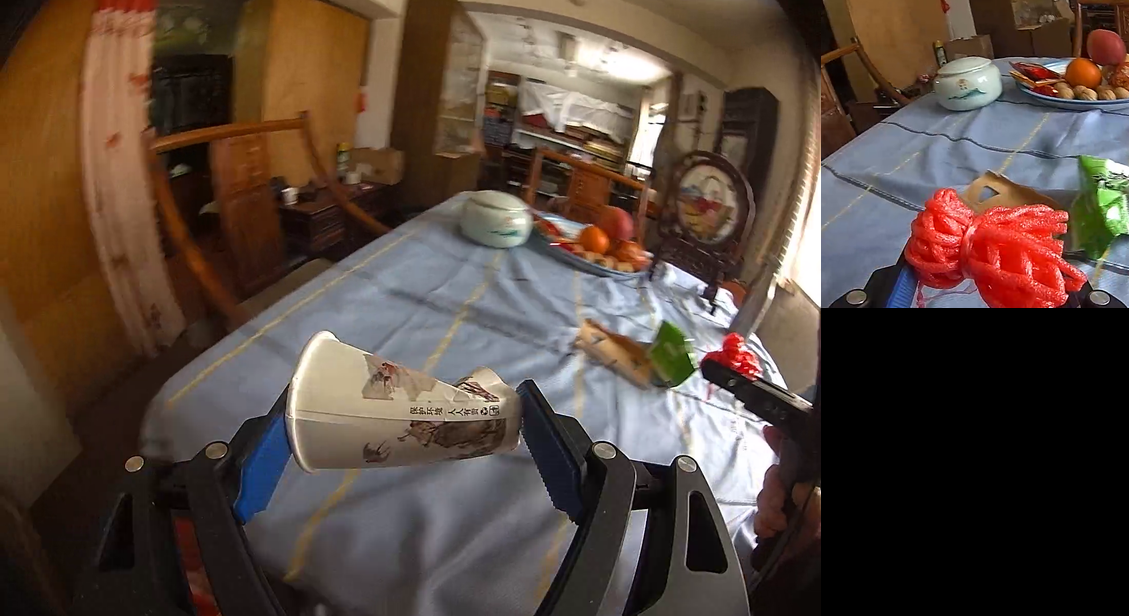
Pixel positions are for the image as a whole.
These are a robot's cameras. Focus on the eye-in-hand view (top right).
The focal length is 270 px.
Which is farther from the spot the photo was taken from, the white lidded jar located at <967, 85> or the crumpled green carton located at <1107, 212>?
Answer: white lidded jar
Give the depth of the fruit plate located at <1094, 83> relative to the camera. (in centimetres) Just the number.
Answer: 45.1
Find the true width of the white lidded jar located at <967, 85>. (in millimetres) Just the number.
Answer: 133
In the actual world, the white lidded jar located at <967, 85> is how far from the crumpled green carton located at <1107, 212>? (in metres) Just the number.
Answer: 0.371
